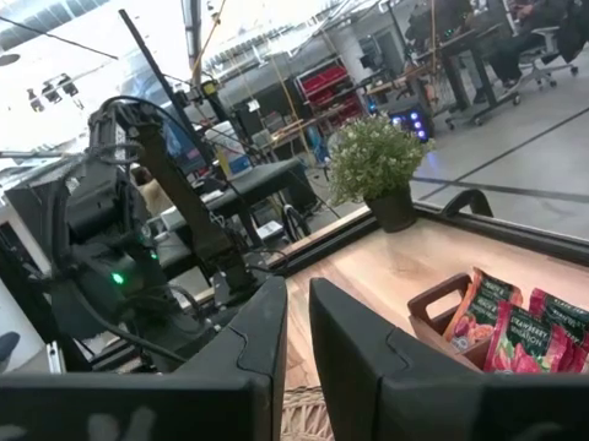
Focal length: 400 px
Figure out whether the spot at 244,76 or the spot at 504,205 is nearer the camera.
Should be the spot at 504,205.
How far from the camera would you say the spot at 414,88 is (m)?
Its depth is about 4.26 m.
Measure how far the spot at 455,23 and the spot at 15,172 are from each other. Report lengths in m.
4.62 m or so.
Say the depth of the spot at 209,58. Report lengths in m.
Looks like 4.02 m.
